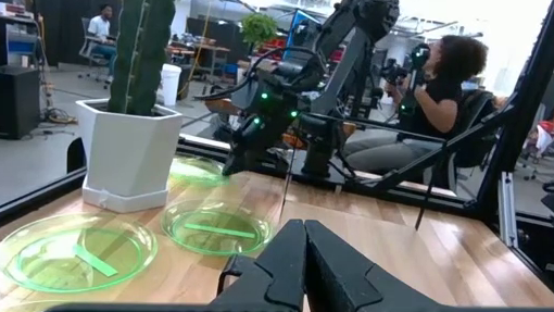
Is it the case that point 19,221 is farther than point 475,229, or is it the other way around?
point 475,229

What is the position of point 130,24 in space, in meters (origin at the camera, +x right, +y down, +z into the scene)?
(-0.195, -0.175, 0.475)

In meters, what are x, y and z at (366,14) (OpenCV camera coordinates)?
(0.177, -0.278, 0.708)

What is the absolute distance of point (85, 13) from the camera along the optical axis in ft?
15.247

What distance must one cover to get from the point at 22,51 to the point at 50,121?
75.5 cm

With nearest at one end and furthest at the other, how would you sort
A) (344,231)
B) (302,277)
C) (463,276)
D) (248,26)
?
(302,277) < (463,276) < (344,231) < (248,26)

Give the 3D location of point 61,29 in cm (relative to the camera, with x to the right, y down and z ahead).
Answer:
(-281.6, -164.2, 463.2)

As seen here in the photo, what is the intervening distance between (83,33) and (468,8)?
4.945m

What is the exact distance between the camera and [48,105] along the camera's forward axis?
3754 millimetres

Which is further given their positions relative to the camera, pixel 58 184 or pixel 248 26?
pixel 248 26

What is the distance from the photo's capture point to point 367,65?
75.4 centimetres

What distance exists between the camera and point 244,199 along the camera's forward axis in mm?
622

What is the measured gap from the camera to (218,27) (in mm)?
4484

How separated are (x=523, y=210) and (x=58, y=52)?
5430mm

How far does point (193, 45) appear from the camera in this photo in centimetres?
457.0

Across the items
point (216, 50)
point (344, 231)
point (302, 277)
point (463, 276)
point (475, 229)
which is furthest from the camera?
point (216, 50)

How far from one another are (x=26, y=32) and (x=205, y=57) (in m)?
1.930

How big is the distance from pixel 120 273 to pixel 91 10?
5205mm

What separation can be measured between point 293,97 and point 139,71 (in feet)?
0.830

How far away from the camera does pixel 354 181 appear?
0.758m

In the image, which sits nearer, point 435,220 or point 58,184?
point 58,184

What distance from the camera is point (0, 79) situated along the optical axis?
2905 millimetres

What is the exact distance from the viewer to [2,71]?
2.977 metres
